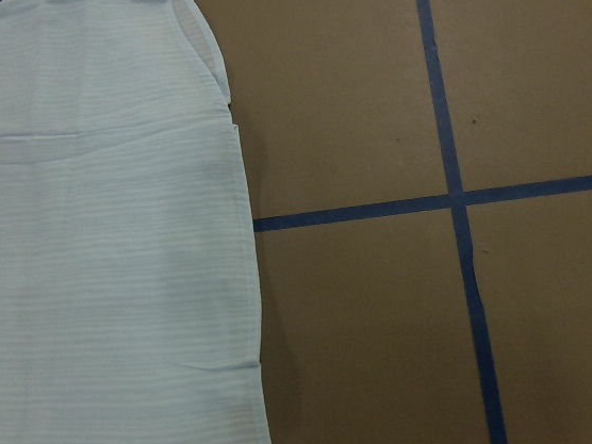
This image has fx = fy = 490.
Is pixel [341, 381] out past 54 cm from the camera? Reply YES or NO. NO
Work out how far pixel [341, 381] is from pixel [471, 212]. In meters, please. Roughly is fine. Roughly 0.14 m in a straight line.
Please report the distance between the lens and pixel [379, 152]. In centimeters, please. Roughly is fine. The camera is 36 cm from pixel [379, 152].
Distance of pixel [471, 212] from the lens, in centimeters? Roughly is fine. It's 33 cm away.
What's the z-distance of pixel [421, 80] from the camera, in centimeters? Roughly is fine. Maybe 37 cm.
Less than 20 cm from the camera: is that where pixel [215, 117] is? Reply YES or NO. NO
